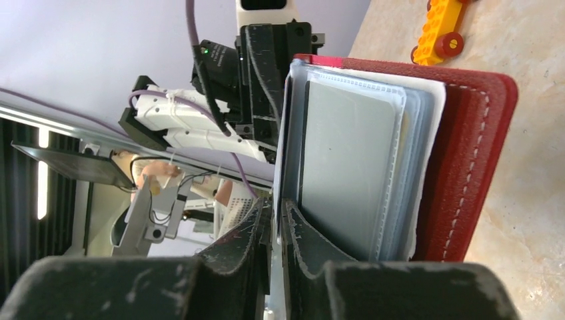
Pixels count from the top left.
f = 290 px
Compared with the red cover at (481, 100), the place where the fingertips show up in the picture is lower.
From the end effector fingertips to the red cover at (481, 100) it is 9.9 cm.
